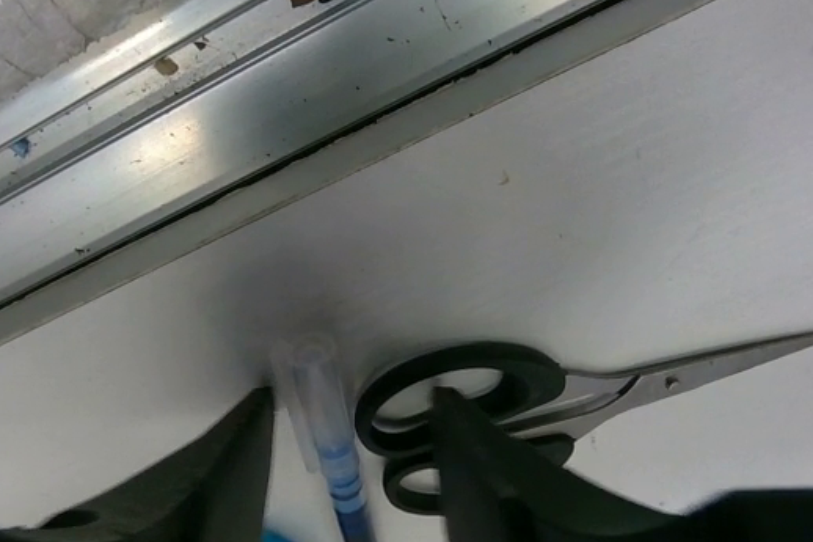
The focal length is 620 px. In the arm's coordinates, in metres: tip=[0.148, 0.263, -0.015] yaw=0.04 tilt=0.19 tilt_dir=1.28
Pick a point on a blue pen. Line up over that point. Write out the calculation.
Blue pen: pixel (308, 377)
Going straight down, the gripper lands at: (350, 401)
Offset right in the image ≈ -0.010 m
Offset up in the image ≈ 0.011 m
Image right, in the arm's axes = (cos(yaw), sin(yaw)) = (cos(0.04), sin(0.04)) = (0.999, 0.040)
Image up, in the arm's axes = (-sin(yaw), cos(yaw)) = (-0.040, 0.999)
Move = offset right * image right + offset up * image up = -0.010 * (0.999, 0.040) + 0.011 * (-0.040, 0.999) = (-0.010, 0.011) m
Goal = tip + move = (0.148, 0.263) + (-0.010, 0.011) = (0.138, 0.274) m
Length of the move = sqrt((-0.010)^2 + 0.011^2) = 0.015 m
Lined up already (within 0.02 m)? 0.015 < 0.02, so yes
